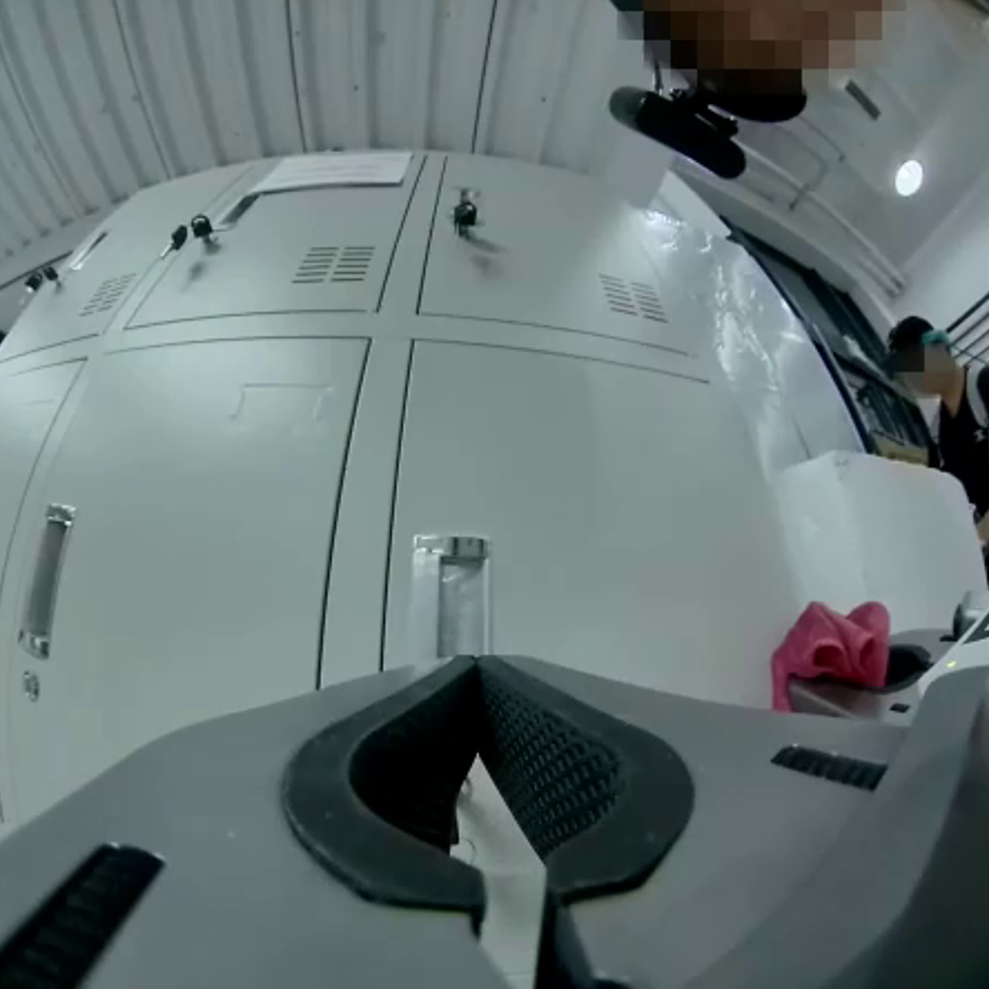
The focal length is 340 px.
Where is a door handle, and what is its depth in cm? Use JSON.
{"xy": [453, 591], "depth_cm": 17.2}
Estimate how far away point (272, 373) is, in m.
0.213
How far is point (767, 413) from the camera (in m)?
0.259
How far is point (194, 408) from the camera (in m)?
0.196
